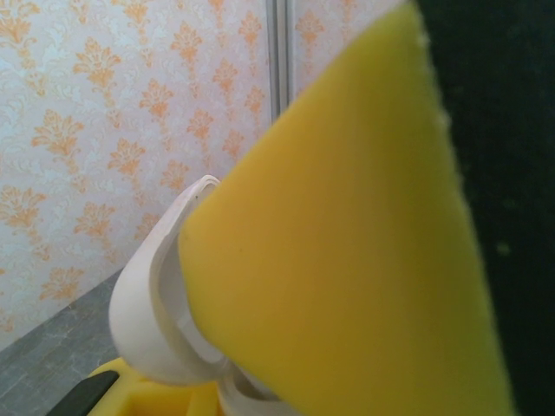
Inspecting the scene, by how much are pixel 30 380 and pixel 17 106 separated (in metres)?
0.303

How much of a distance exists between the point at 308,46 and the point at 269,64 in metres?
0.082

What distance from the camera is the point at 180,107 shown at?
523 millimetres

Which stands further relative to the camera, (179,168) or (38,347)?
(179,168)

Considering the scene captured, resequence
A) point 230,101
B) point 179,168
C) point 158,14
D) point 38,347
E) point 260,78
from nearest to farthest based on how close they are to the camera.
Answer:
point 38,347
point 158,14
point 179,168
point 230,101
point 260,78

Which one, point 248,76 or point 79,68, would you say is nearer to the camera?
point 79,68

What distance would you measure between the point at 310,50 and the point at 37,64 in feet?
1.427

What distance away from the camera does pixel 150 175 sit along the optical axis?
1.694 ft

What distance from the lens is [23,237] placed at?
1.303 ft

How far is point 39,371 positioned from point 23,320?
74mm

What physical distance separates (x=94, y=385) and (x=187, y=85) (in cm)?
51.8

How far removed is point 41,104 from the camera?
0.370 m

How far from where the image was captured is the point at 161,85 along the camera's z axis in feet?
1.587

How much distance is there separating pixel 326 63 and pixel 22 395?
646mm

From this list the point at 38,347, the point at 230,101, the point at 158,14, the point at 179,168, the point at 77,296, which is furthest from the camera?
the point at 230,101

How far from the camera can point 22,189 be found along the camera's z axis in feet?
1.248

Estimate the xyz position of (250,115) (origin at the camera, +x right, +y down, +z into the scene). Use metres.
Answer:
(-0.045, -0.181, 0.662)

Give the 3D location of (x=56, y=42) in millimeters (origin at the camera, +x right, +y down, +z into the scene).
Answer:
(-233, -179, 364)

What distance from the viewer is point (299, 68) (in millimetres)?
653

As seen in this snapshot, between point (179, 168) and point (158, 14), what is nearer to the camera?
point (158, 14)

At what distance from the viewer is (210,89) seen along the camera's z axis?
22.00 inches

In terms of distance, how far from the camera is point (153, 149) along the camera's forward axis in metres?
0.508

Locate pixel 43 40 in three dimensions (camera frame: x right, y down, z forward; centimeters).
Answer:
(-24.1, -17.7, 35.4)
